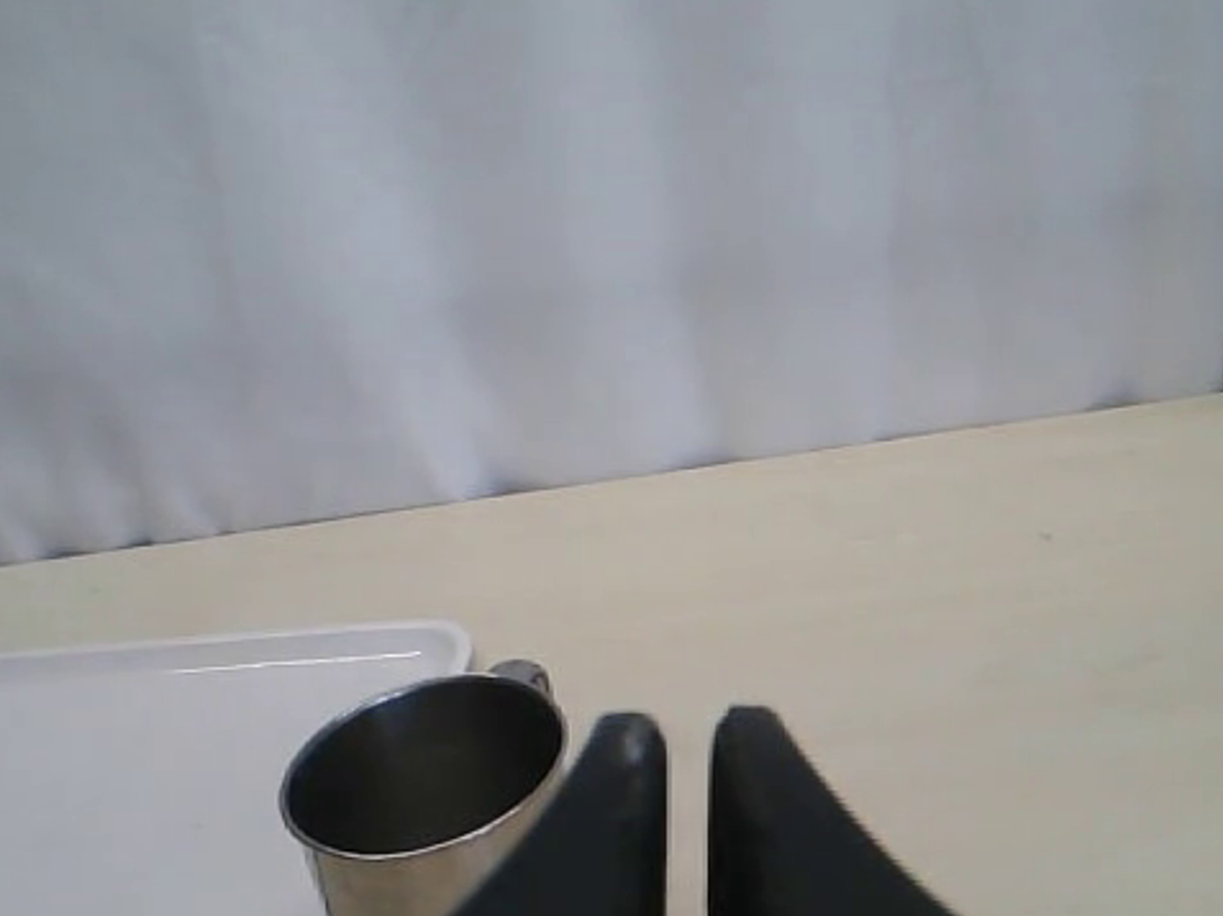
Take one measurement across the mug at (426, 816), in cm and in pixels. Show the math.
True size ≈ 7.6 cm
Edge pixels: (312, 863), (560, 763)
Size in the image = √((560 - 312)² + (863 - 763)²) = 267 px
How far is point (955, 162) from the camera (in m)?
0.65
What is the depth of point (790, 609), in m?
0.57
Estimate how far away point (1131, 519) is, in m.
0.60
